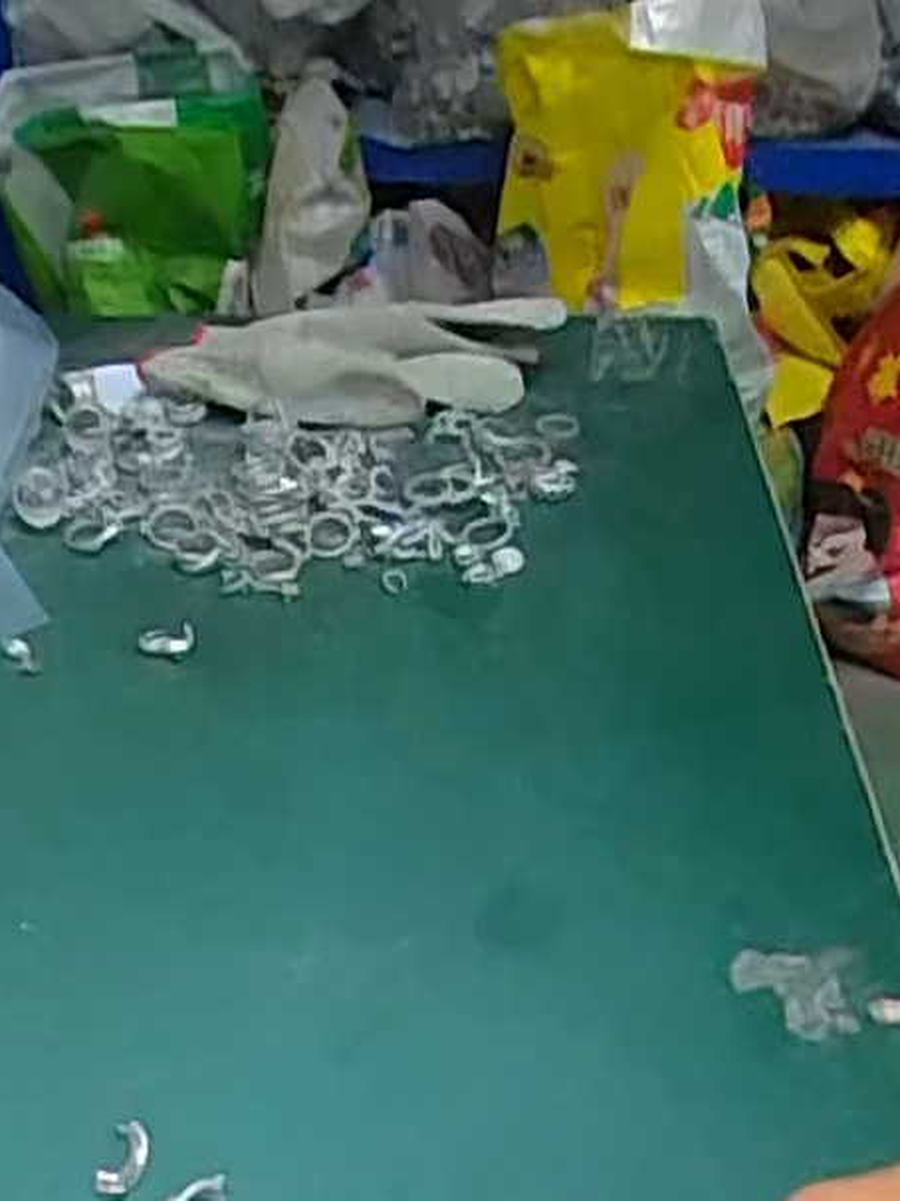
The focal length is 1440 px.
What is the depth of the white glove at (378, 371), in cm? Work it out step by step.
Edges: (138, 368), (532, 360)
Real size: about 19.1 cm
Size in the image = sqrt((532 - 138)^2 + (368 - 360)^2) = 394 px
Distance from the camera = focal length * real size / size in the image = 1440 * 19.1 / 394 = 69.8 cm
